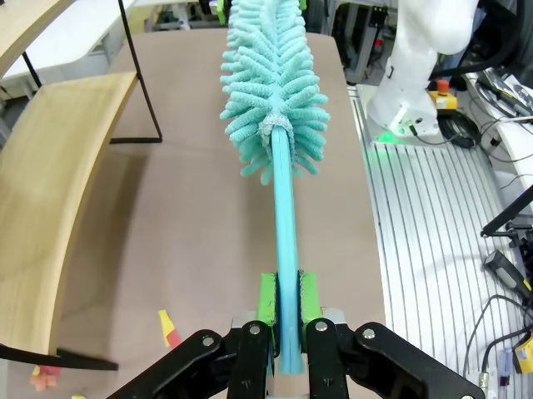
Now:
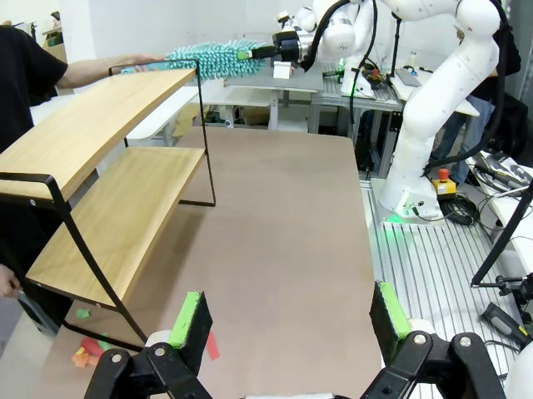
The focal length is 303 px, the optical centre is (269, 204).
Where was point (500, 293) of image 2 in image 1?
[510, 244]
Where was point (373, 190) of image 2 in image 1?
[360, 100]
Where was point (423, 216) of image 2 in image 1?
[420, 136]
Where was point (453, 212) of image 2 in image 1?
[452, 131]
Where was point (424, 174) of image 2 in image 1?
[424, 88]
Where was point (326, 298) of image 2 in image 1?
[318, 268]
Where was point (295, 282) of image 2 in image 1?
[275, 247]
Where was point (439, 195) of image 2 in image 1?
[438, 111]
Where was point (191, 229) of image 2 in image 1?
[135, 179]
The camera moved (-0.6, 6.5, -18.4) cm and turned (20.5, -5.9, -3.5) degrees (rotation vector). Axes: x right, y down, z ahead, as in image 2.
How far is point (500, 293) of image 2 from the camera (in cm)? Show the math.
Match in image 1: (510, 244)
Lens distortion: too large to triangulate
Depth by eye ≈ 57.7 cm
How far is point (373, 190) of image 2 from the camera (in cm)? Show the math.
Match in image 1: (360, 100)
Lens distortion: too large to triangulate
Depth by eye ≈ 102.7 cm
